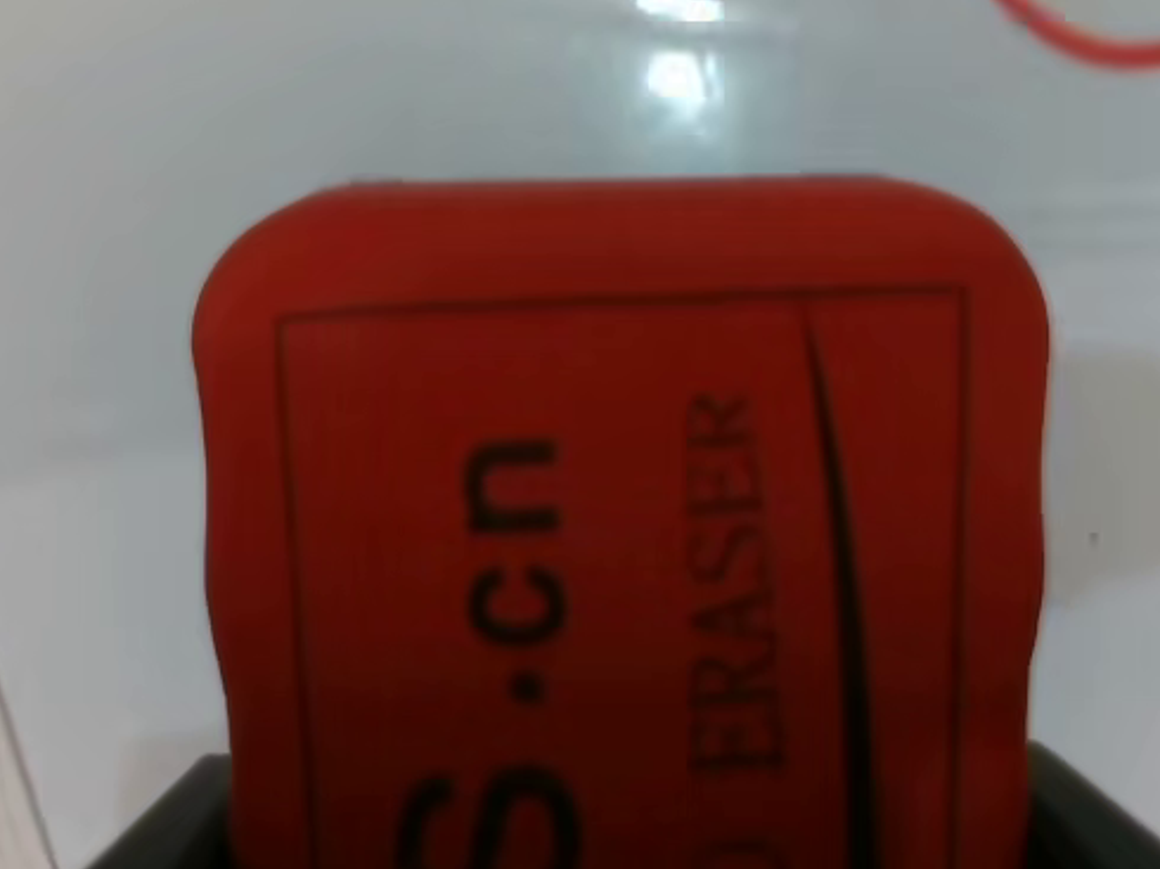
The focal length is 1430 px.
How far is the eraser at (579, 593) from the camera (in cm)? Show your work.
Real span: about 5.6 cm
Edges: (209, 593), (1040, 593)
Span in pixels = 1040 - 209 = 831 px
Depth = focal length * real span / span in pixels = 1430 * 5.6 / 831 = 9.6 cm
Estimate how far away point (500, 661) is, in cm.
9.7
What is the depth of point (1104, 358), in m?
0.17
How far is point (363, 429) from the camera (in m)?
0.09
